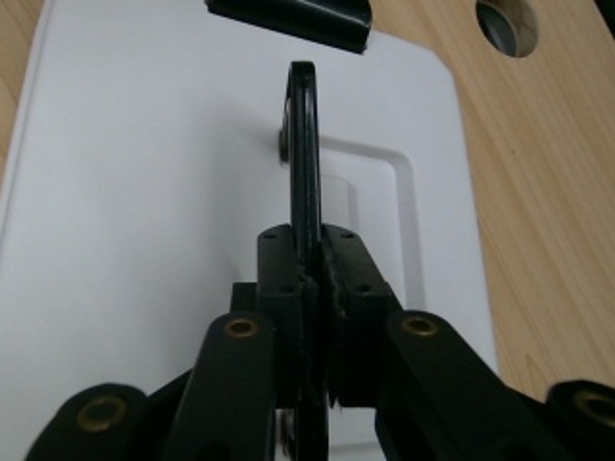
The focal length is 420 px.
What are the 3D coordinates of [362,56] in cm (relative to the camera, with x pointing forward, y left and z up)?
(18.9, -2.4, 7.8)

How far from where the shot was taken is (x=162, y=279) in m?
0.14

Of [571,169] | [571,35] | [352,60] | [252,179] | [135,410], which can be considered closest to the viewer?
[135,410]

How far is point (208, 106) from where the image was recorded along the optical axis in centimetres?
15.9

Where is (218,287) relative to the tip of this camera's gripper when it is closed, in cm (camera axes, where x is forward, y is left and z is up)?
(3.2, 3.0, -1.4)

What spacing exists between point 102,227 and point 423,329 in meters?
0.11

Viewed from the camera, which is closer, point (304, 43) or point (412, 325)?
point (412, 325)

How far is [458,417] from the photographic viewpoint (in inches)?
2.15

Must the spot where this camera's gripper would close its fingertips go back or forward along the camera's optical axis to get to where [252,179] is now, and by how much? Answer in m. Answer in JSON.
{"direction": "forward", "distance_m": 0.049}

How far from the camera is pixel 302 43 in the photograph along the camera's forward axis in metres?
0.18

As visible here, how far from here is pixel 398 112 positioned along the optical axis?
0.630ft

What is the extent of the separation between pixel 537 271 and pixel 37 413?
24.6cm

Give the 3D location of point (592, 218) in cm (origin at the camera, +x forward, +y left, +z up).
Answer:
(27.0, -17.3, 0.8)

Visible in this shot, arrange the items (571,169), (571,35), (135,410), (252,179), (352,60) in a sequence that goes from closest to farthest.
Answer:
(135,410) → (252,179) → (352,60) → (571,169) → (571,35)

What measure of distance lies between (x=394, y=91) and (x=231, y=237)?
4.02 inches

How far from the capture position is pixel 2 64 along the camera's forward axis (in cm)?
15.5

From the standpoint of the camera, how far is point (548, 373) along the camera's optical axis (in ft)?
0.77

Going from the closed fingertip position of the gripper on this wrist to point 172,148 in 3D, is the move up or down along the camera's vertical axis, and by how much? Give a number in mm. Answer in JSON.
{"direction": "up", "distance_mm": 37}

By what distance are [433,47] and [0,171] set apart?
0.23 metres

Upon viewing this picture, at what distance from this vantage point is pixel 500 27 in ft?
0.94

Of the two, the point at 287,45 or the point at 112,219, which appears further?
the point at 287,45

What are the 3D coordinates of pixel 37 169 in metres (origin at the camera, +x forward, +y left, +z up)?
(0.132, 0.091, 0.020)

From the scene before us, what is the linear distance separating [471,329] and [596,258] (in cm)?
12.9

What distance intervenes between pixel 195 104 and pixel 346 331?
0.12 m

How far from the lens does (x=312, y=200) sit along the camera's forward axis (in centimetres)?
10.2

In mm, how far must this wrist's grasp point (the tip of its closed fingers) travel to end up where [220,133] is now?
72

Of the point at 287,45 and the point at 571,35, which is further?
the point at 571,35
